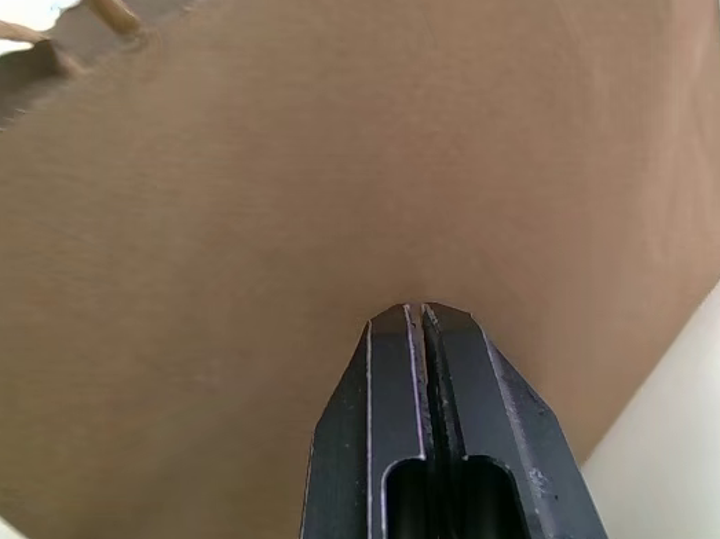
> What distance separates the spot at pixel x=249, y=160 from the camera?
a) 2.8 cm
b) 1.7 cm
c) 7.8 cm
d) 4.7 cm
c) 7.8 cm
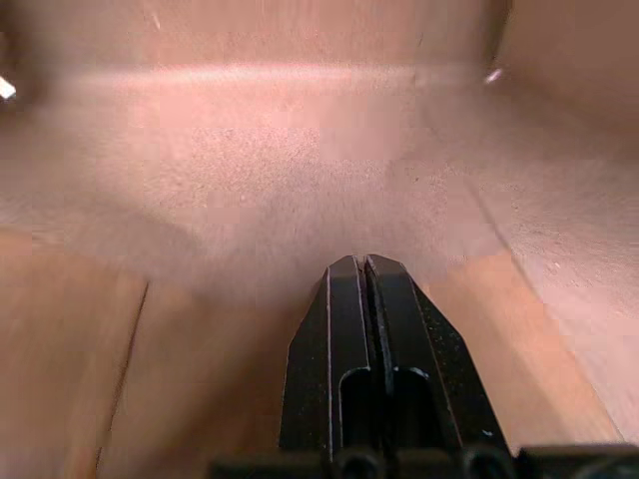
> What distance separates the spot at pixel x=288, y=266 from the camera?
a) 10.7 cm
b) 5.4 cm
a) 10.7 cm
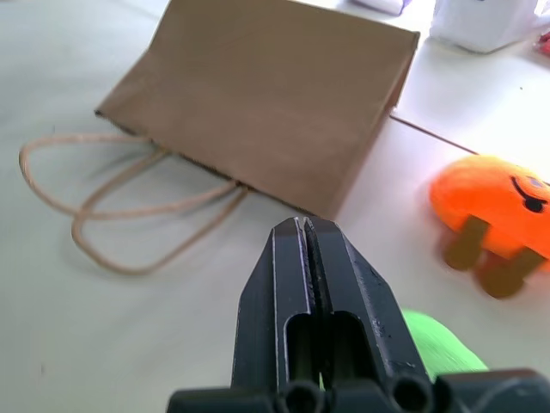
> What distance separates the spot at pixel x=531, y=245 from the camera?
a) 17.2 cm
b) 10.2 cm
a) 17.2 cm
